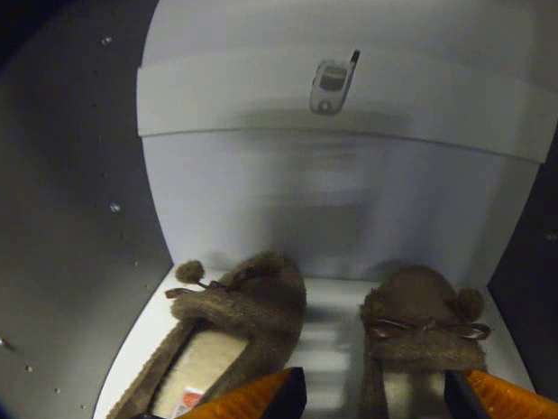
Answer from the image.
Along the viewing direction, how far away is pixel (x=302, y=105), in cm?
20.0 centimetres
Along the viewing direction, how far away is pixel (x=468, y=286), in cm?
24.6 centimetres
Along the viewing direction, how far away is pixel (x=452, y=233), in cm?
22.2 centimetres
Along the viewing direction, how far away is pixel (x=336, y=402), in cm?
15.3 centimetres
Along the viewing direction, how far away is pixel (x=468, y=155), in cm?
18.5 centimetres
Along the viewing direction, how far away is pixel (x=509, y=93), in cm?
15.1 centimetres
